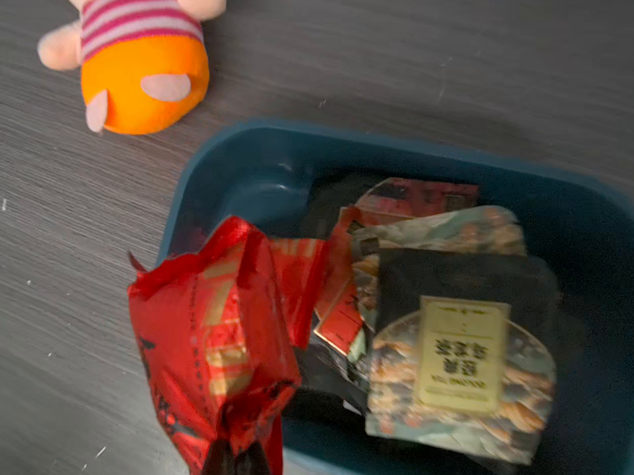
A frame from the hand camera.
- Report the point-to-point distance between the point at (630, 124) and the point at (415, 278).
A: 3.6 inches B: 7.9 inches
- B: 7.9 inches
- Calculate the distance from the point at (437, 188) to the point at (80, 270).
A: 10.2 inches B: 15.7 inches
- A: 10.2 inches
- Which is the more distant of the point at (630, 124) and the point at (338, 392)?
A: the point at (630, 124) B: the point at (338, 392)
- A: the point at (630, 124)
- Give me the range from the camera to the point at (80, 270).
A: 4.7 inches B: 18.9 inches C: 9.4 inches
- C: 9.4 inches
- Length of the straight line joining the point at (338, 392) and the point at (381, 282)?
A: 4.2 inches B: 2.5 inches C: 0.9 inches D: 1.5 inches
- B: 2.5 inches
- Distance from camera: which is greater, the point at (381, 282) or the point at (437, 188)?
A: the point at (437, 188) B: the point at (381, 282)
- A: the point at (437, 188)
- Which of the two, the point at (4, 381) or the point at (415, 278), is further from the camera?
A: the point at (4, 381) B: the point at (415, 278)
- A: the point at (4, 381)
